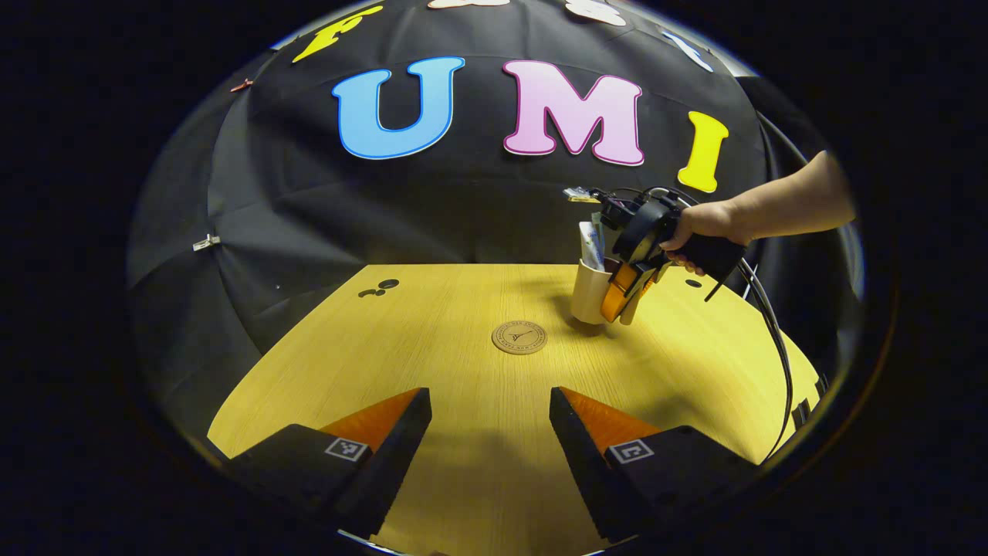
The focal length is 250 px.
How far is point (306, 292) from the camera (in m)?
0.585
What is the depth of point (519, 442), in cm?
20.3
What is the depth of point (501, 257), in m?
0.661
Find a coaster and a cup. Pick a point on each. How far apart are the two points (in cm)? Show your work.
Coaster: at (518, 337), depth ≈ 37.2 cm
Cup: at (590, 292), depth ≈ 35.6 cm
Difference in the image plane ≈ 13.4 cm
Depth difference = 37.2 − 35.6 = 1.6 cm
Total distance = √(difference in the image plane² + depth difference²) = √(13.4² + 1.6²) = 13.5 cm
